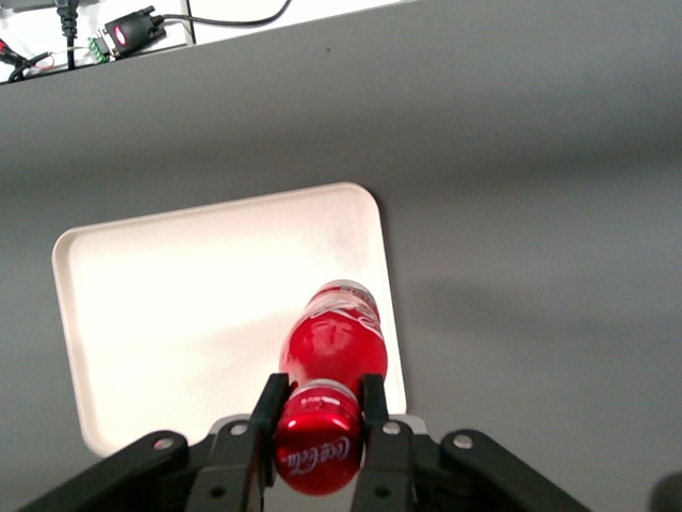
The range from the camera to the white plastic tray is 17.8 inches.
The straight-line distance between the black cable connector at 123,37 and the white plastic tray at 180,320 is 13.4 inches.
